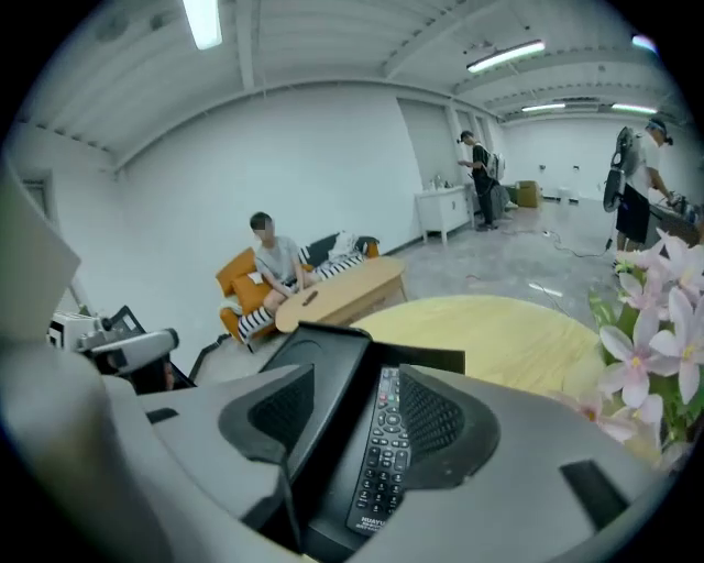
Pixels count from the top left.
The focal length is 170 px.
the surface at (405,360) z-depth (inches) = 8
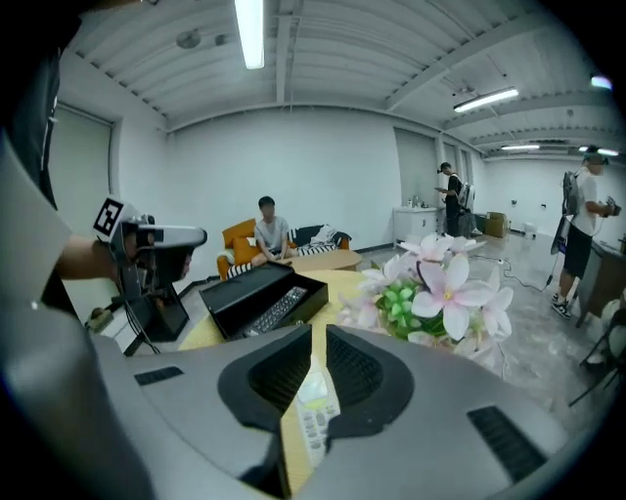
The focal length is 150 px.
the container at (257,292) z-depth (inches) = 14
